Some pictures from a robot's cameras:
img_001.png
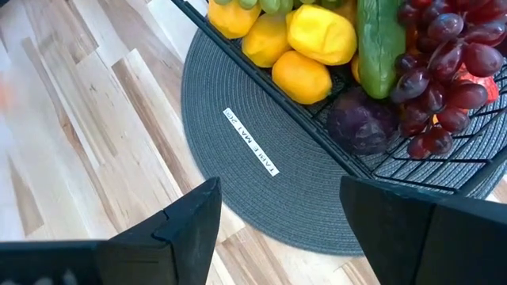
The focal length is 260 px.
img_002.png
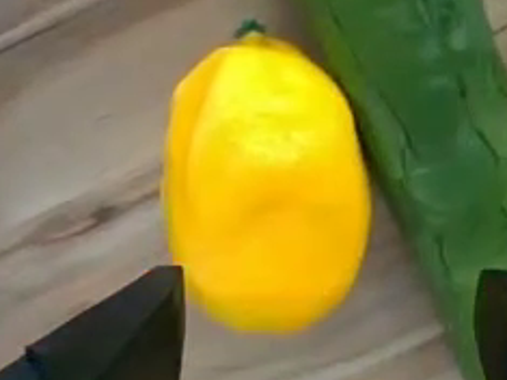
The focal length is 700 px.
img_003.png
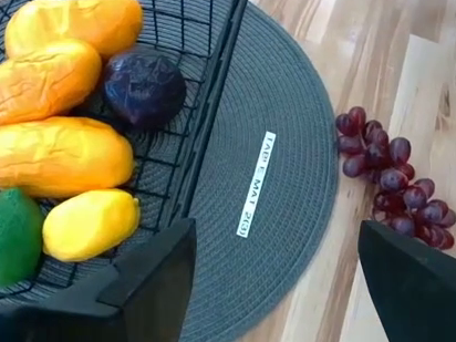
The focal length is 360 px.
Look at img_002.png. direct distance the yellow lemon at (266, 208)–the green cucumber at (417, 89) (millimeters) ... 41
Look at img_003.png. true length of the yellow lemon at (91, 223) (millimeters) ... 70
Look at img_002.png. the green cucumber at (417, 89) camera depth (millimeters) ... 148
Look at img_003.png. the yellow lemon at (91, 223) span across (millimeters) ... 43
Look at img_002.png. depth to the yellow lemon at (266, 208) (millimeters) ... 149
